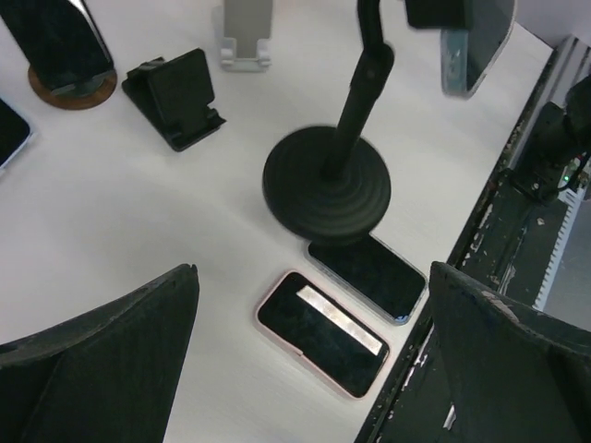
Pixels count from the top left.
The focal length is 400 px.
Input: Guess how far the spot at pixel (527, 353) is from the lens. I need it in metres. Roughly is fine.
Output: 0.08 metres
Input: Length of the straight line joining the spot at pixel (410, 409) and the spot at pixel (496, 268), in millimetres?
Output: 222 millimetres
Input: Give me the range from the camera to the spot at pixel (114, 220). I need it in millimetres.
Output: 442 millimetres
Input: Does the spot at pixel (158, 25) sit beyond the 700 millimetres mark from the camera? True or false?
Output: false
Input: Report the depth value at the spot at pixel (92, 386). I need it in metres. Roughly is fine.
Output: 0.08 metres
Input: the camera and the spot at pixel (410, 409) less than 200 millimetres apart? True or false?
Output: false
